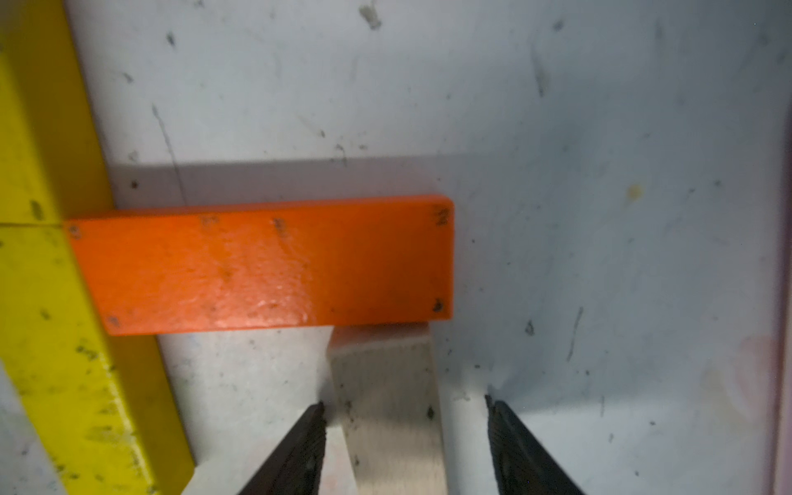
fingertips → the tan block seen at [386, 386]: 24 mm
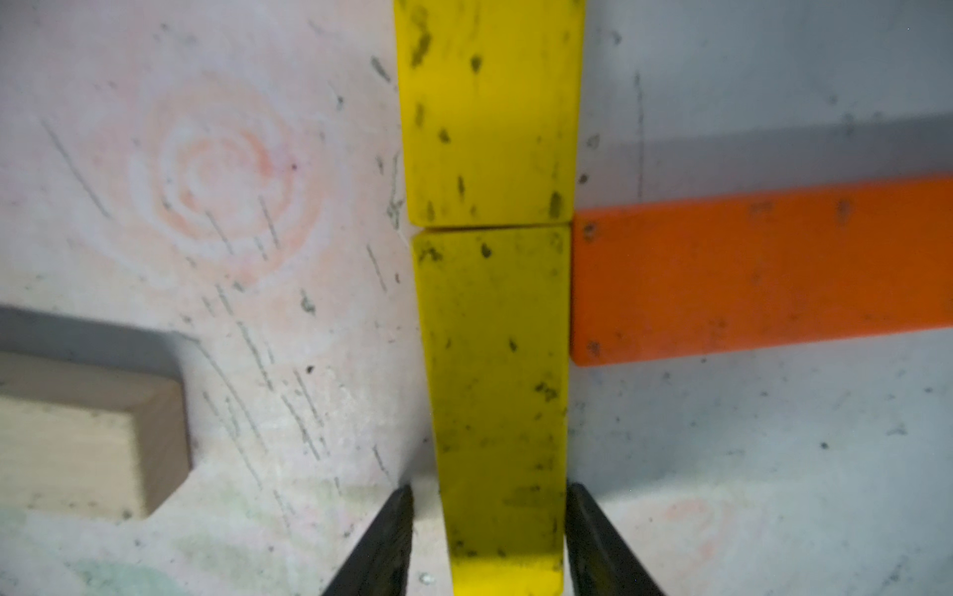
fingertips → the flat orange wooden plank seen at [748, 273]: 82 mm
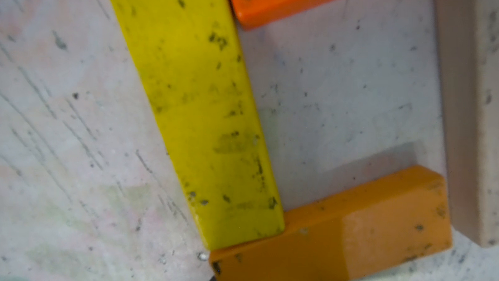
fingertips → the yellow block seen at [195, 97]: 79 mm
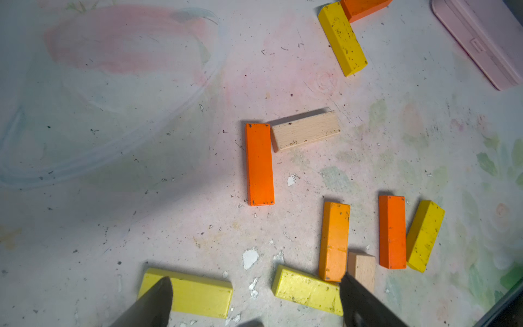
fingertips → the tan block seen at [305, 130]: 172 mm
